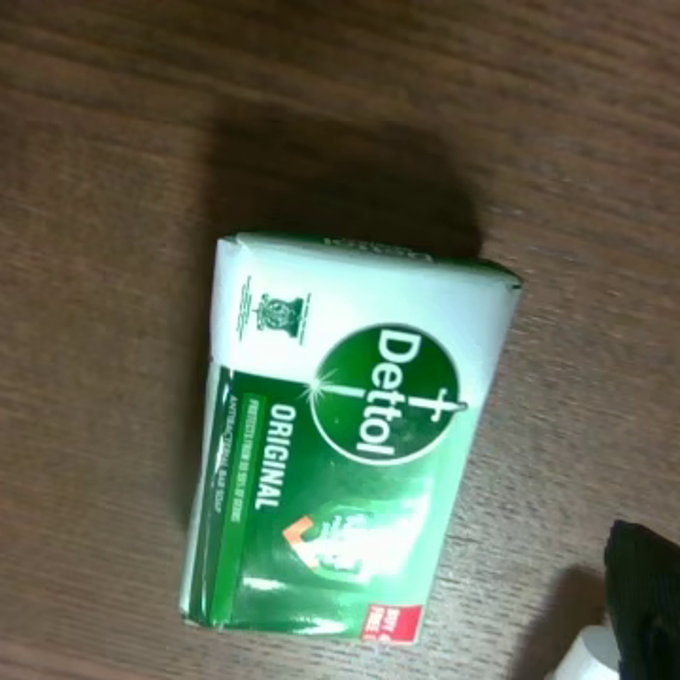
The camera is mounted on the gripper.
What's the along-axis gap between the gripper tips and the green soap pack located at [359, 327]?
0.03 metres.
does the gripper need to shift left to line up with the green soap pack
No.
What's the vertical misalignment between the gripper heading and the green soap pack, seen in the wrist cam?
0.03 metres up.
